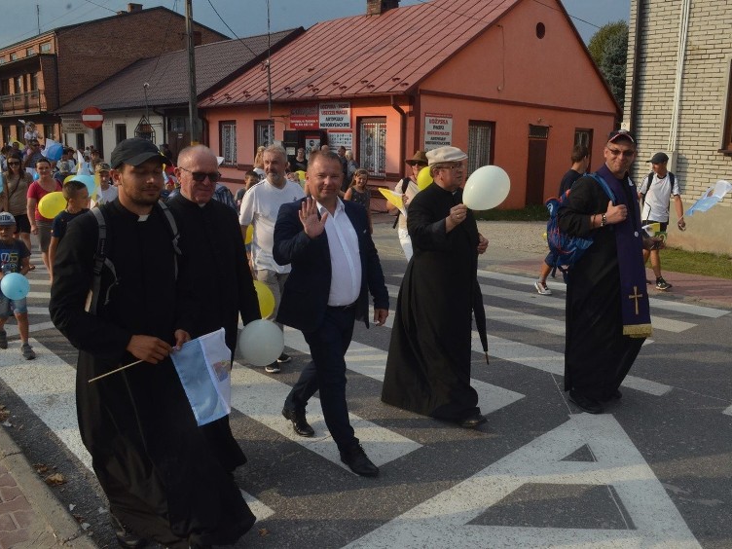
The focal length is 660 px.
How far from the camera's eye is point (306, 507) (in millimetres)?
3590

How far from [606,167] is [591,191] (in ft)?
0.70

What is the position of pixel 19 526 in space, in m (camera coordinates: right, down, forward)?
(-1.77, 1.29, 3.41)

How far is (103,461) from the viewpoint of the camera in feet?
10.2

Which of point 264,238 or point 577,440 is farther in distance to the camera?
point 264,238

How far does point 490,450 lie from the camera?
4296mm

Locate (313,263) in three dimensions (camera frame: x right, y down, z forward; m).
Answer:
(-0.31, -0.07, 3.89)

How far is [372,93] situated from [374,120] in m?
1.15

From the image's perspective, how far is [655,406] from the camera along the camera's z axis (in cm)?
505

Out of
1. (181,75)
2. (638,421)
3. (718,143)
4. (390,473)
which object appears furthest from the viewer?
(181,75)

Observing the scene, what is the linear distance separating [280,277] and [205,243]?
2540 millimetres

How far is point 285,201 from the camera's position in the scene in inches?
231

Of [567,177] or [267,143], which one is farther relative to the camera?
[267,143]

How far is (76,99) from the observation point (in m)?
40.4

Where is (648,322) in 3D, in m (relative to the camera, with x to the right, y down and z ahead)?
(2.11, 0.36, 4.84)

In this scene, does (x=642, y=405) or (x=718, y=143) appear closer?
(x=642, y=405)

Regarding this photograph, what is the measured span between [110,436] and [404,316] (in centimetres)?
230

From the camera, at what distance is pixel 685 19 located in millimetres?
12426

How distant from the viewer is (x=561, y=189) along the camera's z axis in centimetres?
890

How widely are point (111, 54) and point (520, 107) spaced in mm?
30140

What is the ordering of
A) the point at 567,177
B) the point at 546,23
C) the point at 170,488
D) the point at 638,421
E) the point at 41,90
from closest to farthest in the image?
the point at 170,488 → the point at 638,421 → the point at 567,177 → the point at 546,23 → the point at 41,90

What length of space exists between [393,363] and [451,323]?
612mm

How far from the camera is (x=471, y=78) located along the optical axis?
1994 centimetres
